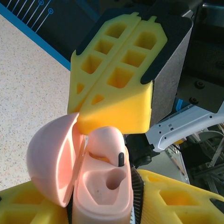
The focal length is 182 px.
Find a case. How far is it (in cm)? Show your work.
Location: (102, 191)
Endpoints: (27, 168), (129, 168)
Size in the image = 129 − 27 = 102 px
True size ≈ 3.8 cm
Distance from the camera = focal length × true size / size in the image = 182 × 3.8 / 102 = 6.8 cm
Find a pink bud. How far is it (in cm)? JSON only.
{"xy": [106, 142], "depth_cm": 7.5}
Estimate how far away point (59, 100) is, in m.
0.53
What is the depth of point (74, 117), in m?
0.08
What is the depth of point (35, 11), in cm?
59.3
